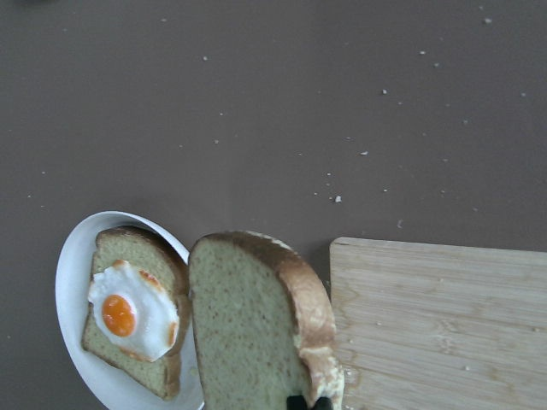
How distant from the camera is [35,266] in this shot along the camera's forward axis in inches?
18.06

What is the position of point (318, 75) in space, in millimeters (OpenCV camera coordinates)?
(30, -88, 272)

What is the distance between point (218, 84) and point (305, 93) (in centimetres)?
7.5

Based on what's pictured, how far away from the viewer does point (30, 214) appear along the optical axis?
0.451 metres

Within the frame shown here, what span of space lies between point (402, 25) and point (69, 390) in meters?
0.506

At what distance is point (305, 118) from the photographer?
0.280 meters

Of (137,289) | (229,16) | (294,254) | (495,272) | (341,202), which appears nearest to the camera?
(294,254)

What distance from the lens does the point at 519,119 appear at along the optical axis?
22.1 centimetres

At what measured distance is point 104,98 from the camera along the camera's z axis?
0.371m

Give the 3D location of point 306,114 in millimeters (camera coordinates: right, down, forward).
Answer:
(23, -64, 279)

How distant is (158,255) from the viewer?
0.336 m

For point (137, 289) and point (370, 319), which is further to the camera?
point (137, 289)

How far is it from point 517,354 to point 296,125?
194 millimetres

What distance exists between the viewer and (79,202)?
1.336 feet

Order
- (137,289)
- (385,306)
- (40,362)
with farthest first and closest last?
(40,362) → (137,289) → (385,306)

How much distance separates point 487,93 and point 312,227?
0.139 metres

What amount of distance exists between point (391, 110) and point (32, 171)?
0.392 m

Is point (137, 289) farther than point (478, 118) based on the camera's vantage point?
Yes

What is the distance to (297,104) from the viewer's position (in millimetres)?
282

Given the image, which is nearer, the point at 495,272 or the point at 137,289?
the point at 495,272

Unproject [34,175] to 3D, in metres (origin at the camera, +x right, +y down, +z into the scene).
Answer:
(-0.266, -0.031, 0.437)

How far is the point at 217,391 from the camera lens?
195mm

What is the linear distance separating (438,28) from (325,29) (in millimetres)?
72
